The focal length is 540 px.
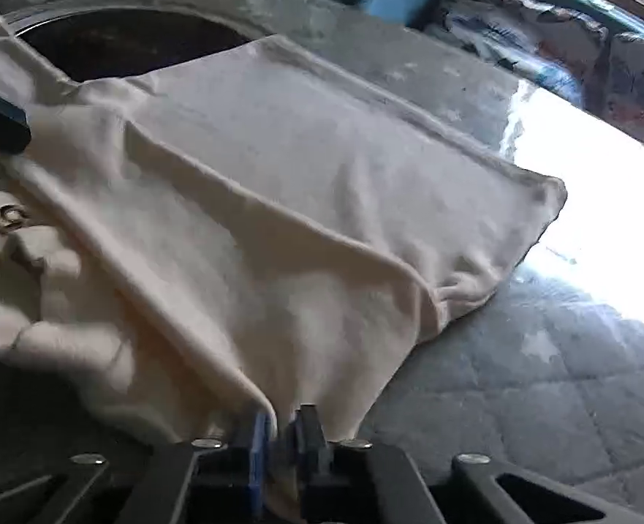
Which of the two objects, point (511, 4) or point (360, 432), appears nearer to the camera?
point (360, 432)

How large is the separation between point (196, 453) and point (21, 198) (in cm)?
18.2

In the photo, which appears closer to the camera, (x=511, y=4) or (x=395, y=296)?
(x=395, y=296)

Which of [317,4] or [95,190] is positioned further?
[317,4]

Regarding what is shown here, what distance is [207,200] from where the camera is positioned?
25.1 cm

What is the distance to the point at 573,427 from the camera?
22.5cm

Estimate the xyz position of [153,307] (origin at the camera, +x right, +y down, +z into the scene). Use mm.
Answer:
(-57, 15, 178)

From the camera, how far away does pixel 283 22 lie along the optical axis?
1.833 feet

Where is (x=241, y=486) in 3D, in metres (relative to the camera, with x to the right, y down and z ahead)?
(-0.015, 0.042, 0.096)

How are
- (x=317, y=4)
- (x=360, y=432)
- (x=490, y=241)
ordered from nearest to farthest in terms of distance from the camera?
(x=360, y=432)
(x=490, y=241)
(x=317, y=4)

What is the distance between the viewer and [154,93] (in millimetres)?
355

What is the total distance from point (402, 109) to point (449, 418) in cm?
27.3

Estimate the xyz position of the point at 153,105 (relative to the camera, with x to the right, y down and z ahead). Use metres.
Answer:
(-0.110, -0.105, 0.340)

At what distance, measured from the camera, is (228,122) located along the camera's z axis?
0.34 metres

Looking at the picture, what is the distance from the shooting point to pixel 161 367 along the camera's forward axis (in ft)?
0.55

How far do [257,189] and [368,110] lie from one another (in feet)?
0.50

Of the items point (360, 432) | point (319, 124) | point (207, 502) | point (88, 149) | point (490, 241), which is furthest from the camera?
point (319, 124)

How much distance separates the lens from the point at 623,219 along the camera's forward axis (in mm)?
400

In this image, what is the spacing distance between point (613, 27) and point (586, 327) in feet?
6.20

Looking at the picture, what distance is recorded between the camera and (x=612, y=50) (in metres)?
1.64

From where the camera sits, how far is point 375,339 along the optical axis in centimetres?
20.6

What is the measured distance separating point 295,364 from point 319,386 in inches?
0.49

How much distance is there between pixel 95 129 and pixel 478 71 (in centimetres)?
45.9
